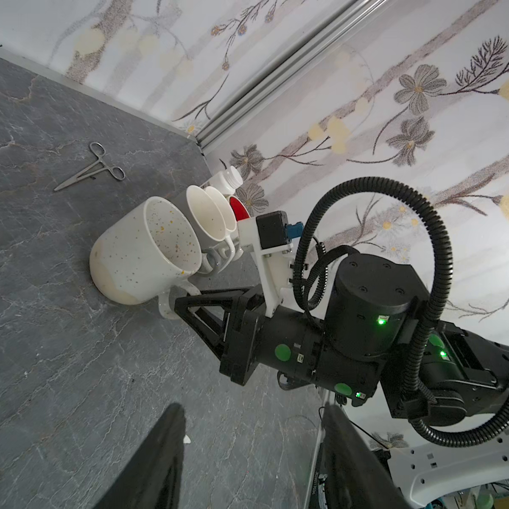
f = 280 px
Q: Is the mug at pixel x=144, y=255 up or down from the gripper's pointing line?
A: Down.
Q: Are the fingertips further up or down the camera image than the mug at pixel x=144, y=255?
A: Down.
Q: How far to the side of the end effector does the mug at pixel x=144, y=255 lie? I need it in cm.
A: 10.8 cm to the left.
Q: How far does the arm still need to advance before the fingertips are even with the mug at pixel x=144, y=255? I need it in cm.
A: 18.8 cm.
